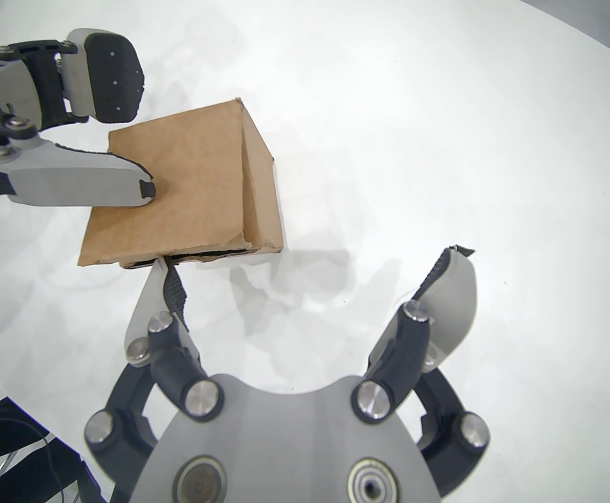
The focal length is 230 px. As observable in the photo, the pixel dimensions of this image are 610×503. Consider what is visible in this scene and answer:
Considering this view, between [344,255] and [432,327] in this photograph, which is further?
[344,255]

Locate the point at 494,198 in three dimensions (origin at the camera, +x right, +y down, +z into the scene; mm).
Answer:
(167, -33, 181)

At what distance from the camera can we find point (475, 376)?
0.18m

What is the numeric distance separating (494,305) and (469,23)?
0.823 feet

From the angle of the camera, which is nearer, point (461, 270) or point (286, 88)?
point (461, 270)

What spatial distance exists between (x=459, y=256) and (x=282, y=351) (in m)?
0.16

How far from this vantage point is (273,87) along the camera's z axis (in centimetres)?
20.2

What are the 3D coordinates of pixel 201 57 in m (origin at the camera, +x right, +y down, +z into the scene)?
(-0.089, -0.172, 0.210)

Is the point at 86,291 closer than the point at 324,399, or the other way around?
the point at 324,399

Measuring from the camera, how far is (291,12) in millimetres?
201

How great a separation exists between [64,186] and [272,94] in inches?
6.88

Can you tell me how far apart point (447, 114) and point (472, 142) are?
0.03m

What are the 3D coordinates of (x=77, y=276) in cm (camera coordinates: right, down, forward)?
(-22.0, 3.8, 22.1)

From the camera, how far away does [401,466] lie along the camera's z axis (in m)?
0.05

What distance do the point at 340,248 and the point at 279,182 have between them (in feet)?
0.26

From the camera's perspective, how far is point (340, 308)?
0.19 m

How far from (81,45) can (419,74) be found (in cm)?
24.5

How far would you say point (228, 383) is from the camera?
0.199 ft

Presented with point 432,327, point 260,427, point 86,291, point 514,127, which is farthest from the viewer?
point 86,291

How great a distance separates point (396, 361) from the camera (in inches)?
2.59

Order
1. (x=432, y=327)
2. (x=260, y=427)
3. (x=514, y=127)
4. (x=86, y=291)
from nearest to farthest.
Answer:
(x=260, y=427) → (x=432, y=327) → (x=514, y=127) → (x=86, y=291)

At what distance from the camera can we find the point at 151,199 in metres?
0.11

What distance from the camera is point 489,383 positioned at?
17.9cm
